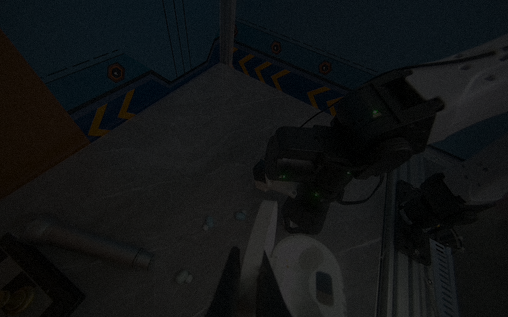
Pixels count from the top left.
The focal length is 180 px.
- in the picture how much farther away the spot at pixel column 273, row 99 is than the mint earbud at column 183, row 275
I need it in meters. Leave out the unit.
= 0.352
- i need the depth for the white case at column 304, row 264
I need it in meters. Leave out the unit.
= 0.107
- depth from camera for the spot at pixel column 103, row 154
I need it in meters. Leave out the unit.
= 0.437
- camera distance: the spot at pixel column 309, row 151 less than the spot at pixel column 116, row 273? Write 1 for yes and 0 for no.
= 1
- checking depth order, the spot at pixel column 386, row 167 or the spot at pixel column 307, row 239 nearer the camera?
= spot at pixel column 307, row 239
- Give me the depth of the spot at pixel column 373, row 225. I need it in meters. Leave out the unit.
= 0.422
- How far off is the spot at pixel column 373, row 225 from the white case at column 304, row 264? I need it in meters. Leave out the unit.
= 0.422
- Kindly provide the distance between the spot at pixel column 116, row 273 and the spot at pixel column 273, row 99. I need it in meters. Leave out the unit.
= 0.610
